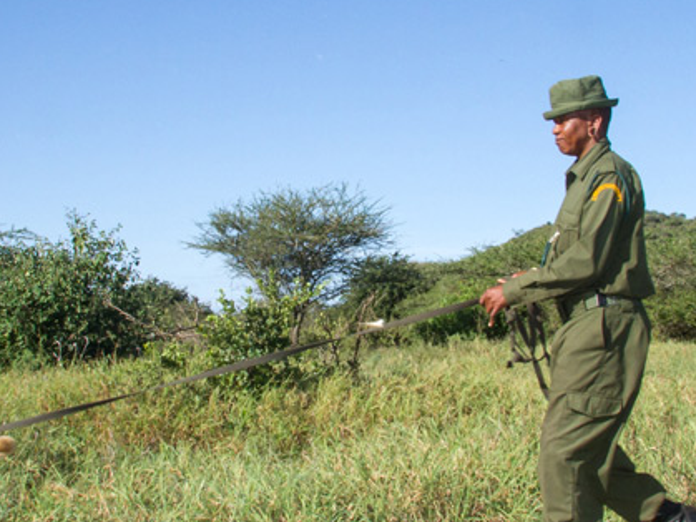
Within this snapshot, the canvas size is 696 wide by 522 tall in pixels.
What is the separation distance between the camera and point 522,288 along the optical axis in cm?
376

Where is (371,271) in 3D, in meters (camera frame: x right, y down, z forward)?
(0.61, 0.27, 26.25)

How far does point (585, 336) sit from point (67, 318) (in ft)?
29.6

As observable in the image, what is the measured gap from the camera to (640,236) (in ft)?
12.6

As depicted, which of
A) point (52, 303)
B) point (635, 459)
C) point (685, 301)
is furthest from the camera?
point (685, 301)

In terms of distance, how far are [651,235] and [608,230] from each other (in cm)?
3057

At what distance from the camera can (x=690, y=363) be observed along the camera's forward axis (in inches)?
505

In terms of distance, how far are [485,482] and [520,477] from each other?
20 centimetres

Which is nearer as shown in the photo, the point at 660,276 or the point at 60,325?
the point at 60,325

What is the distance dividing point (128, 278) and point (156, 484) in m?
7.76

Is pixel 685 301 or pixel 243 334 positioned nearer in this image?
pixel 243 334

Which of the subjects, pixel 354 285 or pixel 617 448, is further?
pixel 354 285

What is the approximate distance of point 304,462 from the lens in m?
5.55

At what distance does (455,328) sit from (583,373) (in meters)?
16.3

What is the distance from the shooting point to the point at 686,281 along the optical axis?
25.3 m

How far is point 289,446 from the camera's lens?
642 centimetres

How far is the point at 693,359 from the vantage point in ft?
44.2

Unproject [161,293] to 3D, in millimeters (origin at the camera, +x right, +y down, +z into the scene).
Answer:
(-2972, 511, 16059)

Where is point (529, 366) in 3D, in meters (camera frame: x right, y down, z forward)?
(1.97, 1.14, 10.96)

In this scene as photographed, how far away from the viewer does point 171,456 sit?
5854 mm

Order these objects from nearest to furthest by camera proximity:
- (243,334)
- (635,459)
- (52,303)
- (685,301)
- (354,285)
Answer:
(635,459)
(243,334)
(52,303)
(685,301)
(354,285)

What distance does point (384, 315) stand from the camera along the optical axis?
20.4 meters

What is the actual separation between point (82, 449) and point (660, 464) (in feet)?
10.9
